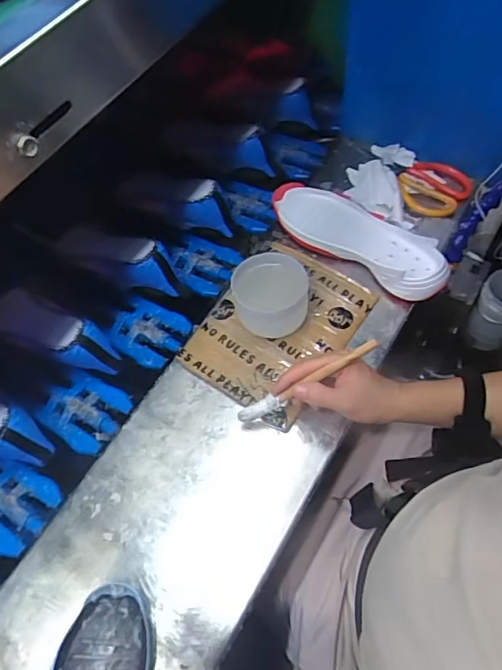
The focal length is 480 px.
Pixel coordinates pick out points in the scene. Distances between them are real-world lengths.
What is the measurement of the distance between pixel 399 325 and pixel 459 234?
14.5 cm

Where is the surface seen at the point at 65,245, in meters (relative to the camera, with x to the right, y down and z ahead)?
(-0.300, -0.145, 0.773)

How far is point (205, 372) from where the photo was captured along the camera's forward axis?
2.037ft

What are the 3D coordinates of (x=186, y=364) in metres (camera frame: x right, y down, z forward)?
(-0.085, 0.039, 0.631)

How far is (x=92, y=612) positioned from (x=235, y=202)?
0.64 m

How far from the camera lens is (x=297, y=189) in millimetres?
739

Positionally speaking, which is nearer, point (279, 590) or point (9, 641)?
point (9, 641)

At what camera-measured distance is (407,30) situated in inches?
32.41

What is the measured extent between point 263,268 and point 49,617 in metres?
0.46

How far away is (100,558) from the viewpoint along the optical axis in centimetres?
52.6

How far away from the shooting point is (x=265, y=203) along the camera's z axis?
831mm

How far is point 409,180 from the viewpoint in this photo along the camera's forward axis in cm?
75.9

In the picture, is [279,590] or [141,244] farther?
[141,244]

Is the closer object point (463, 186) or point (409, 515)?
point (409, 515)

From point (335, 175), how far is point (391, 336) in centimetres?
31.2

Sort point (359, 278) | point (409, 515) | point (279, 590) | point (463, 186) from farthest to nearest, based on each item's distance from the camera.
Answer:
1. point (463, 186)
2. point (359, 278)
3. point (279, 590)
4. point (409, 515)

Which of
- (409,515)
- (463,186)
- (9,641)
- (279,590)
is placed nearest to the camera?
(409,515)

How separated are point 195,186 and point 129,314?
22.1cm

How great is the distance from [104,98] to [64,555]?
0.73 metres

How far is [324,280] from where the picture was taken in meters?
0.68

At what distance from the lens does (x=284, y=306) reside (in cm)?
57.6

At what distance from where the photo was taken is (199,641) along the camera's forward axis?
47.7 centimetres

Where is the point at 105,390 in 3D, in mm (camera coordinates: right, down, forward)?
(-205, 78, 675)
